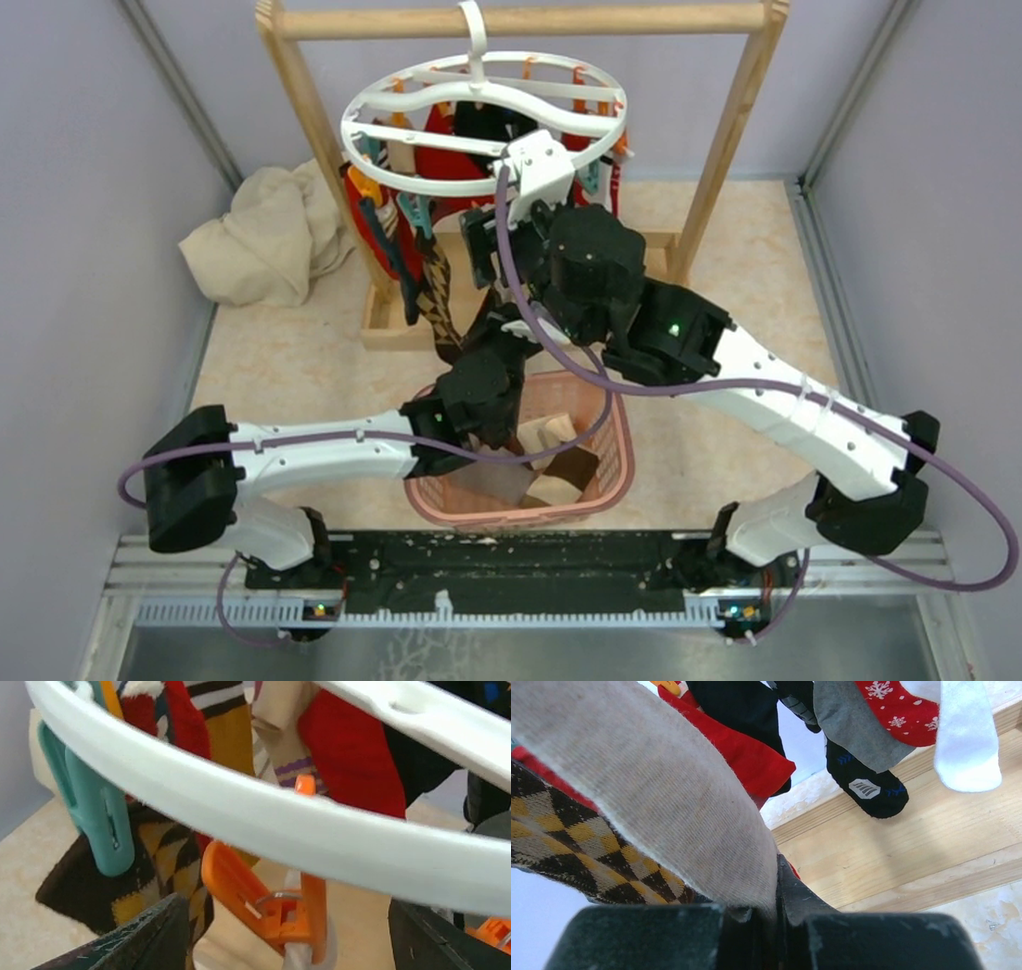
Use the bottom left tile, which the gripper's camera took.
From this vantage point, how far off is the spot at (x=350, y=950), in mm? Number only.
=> 580
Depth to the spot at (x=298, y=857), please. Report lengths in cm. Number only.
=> 10.0
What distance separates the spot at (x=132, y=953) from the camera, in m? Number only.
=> 0.102
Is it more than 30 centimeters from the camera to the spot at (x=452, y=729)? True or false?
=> False.
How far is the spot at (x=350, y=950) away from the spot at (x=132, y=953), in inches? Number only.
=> 20.4
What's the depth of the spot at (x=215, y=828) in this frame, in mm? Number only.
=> 106
